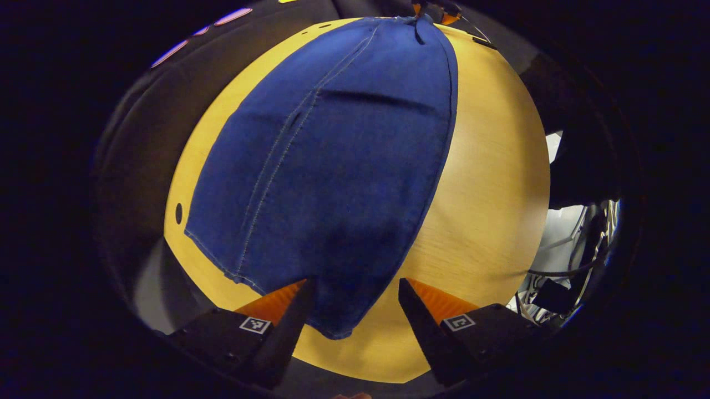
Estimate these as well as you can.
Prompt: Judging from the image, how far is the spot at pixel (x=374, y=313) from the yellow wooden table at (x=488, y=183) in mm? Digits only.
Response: 189

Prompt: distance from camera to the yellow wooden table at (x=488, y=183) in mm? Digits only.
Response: 140

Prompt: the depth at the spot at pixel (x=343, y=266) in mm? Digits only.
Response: 154

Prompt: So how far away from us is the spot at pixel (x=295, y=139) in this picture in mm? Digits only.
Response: 174

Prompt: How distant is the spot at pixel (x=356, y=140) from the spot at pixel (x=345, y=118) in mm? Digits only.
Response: 33

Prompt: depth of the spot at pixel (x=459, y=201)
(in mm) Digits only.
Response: 144

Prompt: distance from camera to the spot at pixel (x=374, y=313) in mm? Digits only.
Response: 148

